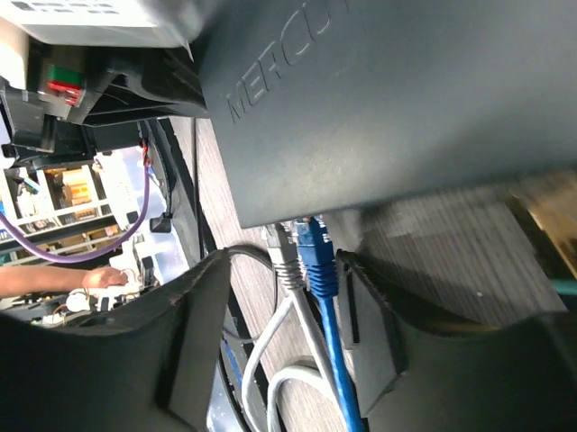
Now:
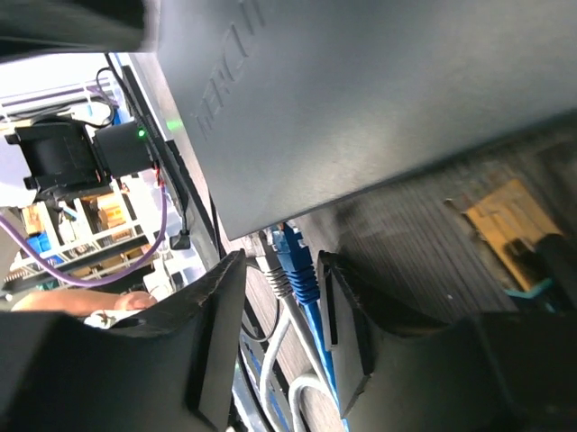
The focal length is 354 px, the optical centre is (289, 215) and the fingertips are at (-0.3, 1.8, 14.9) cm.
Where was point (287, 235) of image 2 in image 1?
[313, 228]
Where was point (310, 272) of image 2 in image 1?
[332, 267]
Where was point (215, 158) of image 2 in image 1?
[242, 142]
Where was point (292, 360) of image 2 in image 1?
[275, 351]
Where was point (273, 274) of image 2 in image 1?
[286, 266]
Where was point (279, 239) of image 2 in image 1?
[304, 232]
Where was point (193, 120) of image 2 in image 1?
[222, 100]
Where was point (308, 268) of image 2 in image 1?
[330, 263]
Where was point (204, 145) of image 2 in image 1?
[230, 128]
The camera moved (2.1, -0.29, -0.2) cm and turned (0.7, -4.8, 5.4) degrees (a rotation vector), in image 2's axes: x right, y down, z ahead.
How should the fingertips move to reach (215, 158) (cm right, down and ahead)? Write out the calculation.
Same point in image 1: (242, 142)
Lens distortion: small
Corrected for the turn = (242, 142) rotated by (-0.7, 4.8, -5.4) degrees = (266, 150)
Disparity in x = 266 − 215 = 51 px
Pixels from centre = 266 − 289 = -23 px
Depth = (focal length × move right − pixels from centre × move ahead) ÷ disparity = (354 × 2.1 − (-23) × (-0.2)) ÷ 51 = (743.4 − 4.6) ÷ 51 = 738.8 ÷ 51 = 14.5 cm
Right of the camera = (x − centre x) × depth ÷ focal length = (215 − 289) × 14.5 ÷ 354 = -3.0 cm
Down from the camera = (y − centre y) × depth ÷ focal length = (158 − 215) × 14.5 ÷ 354 = -2.3 cm
From the fingertips = (right, down, depth) − fingertips = (-3.0, -2.3, 14.5) − (-0.3, 1.8, 14.9) = (-2.7, -4.1, -0.4) cm
Between the fingers? no
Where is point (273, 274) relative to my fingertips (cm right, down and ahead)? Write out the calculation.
Same point in image 1: (286, 266)
Lens distortion: small
Corrected for the turn = (286, 266) rotated by (-0.7, 4.8, -5.4) degrees = (321, 269)
Disparity in x = 321 − 273 = 48 px
Pixels from centre = 321 − 289 = 32 px
Depth = (focal length × move right − pixels from centre × move ahead) ÷ disparity = (354 × 2.1 − 32 × (-0.2)) ÷ 48 = (743.4 − (-6.4)) ÷ 48 = 749.8 ÷ 48 = 15.6 cm
Right of the camera = (x − centre x) × depth ÷ focal length = (273 − 289) × 15.6 ÷ 354 = -0.7 cm
Down from the camera = (y − centre y) × depth ÷ focal length = (274 − 215) × 15.6 ÷ 354 = 2.6 cm
From the fingertips = (right, down, depth) − fingertips = (-0.7, 2.6, 15.6) − (-0.3, 1.8, 14.9) = (-0.4, 0.8, 0.7) cm
Between the fingers? maybe
